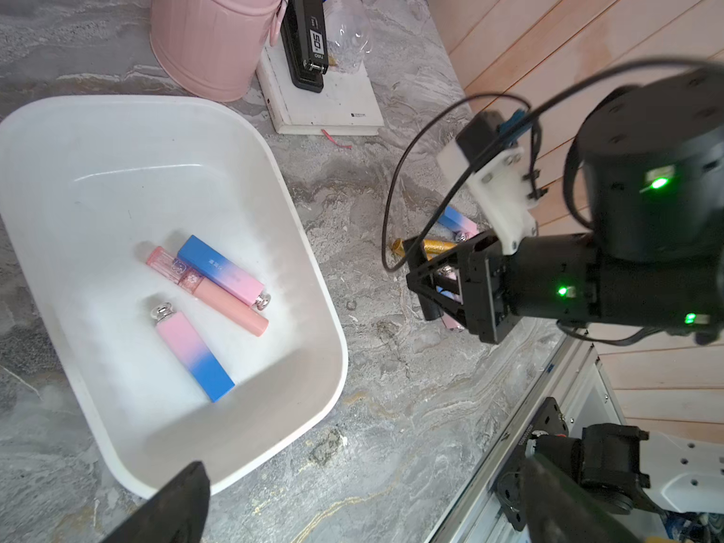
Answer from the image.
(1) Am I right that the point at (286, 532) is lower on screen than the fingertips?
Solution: Yes.
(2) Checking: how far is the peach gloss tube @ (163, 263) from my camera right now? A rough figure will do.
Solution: Roughly 10 inches.
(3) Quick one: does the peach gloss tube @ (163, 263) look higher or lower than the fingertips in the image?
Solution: Higher.
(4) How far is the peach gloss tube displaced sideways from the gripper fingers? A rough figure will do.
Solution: 6 inches to the left.
